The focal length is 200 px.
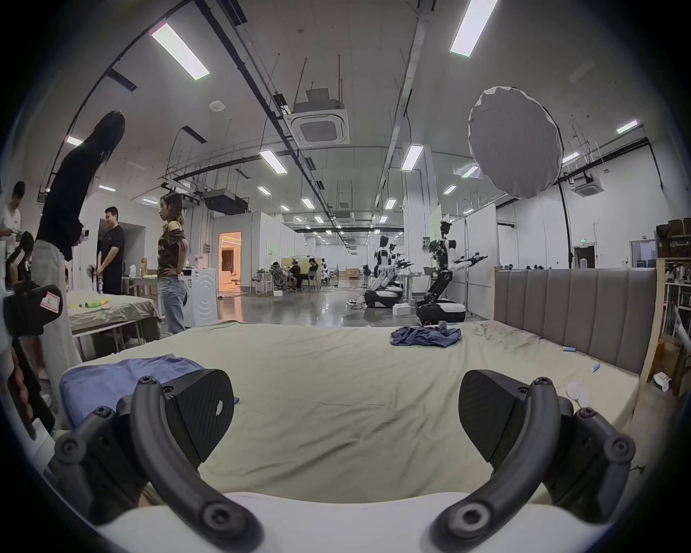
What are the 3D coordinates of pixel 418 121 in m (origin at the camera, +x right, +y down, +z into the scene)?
(2.166, -4.601, 4.653)

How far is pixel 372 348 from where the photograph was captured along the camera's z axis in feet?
2.86

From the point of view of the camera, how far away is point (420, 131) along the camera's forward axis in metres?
5.17

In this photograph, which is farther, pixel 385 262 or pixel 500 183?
pixel 385 262

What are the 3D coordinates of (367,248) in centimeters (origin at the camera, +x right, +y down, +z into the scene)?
(86.9, -112.9, 804.0)

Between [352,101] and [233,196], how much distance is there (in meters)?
4.93

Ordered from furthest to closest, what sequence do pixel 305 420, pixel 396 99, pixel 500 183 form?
1. pixel 396 99
2. pixel 500 183
3. pixel 305 420

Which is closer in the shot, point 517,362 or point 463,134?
point 517,362

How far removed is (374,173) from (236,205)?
5.41m

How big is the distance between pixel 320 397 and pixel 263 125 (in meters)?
6.84

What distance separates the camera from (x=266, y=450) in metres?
0.28

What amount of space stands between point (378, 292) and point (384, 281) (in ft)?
1.05

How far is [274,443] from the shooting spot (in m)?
0.30

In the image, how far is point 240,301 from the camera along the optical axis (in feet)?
17.25

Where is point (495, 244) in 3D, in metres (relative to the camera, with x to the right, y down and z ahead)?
(2.171, -0.463, 2.422)

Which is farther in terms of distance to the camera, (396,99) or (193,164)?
(193,164)

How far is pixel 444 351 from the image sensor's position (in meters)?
0.77

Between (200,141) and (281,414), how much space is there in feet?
26.67

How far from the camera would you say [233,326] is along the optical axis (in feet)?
3.78

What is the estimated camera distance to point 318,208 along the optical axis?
8.57 m

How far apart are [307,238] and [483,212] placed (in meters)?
6.77

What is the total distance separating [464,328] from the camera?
1069 millimetres

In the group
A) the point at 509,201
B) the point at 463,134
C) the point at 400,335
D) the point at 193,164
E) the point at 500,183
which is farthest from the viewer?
the point at 509,201
